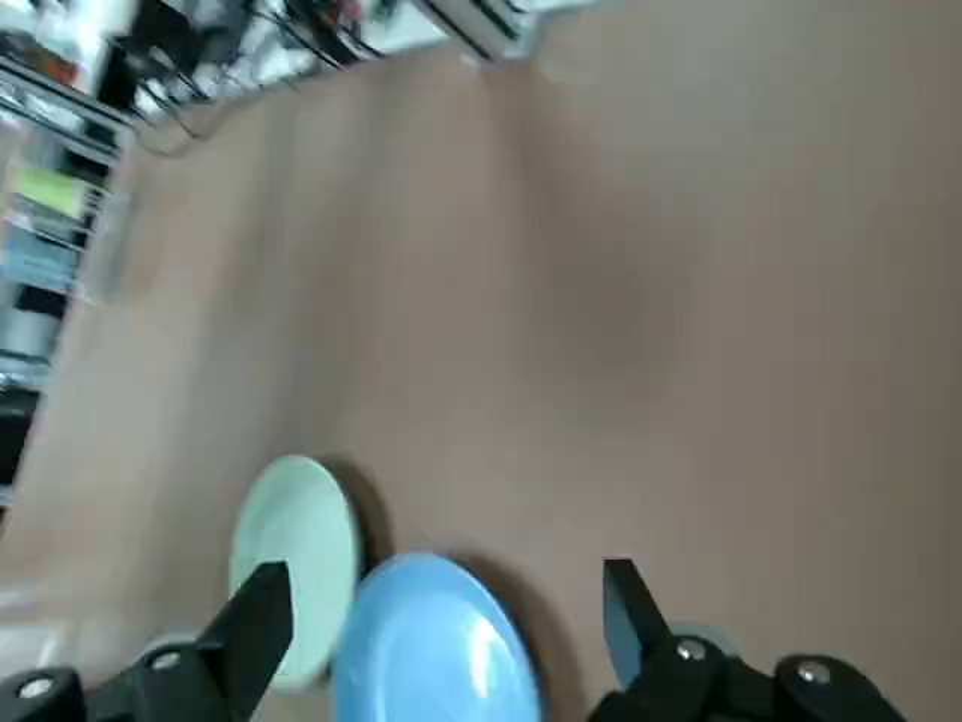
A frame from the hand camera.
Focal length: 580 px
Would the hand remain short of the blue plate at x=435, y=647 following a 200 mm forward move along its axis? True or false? True
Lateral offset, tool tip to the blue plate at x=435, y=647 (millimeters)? Left 28 mm
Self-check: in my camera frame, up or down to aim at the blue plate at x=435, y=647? Down
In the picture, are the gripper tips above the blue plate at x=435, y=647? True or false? True
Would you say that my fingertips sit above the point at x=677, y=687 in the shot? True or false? True
